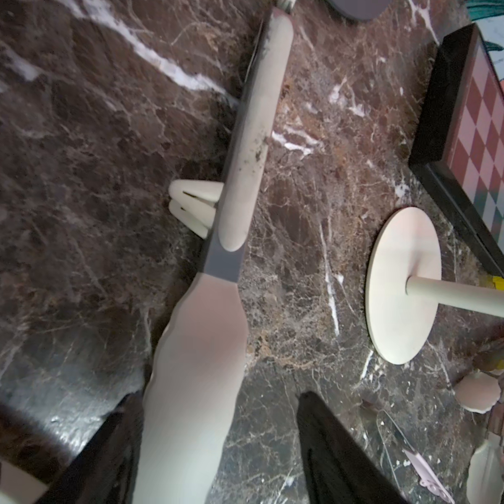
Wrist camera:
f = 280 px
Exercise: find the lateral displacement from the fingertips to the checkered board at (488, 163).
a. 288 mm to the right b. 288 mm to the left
a

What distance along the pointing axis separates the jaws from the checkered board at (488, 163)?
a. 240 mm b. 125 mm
a

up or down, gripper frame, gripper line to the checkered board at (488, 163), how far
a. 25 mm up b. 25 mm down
a

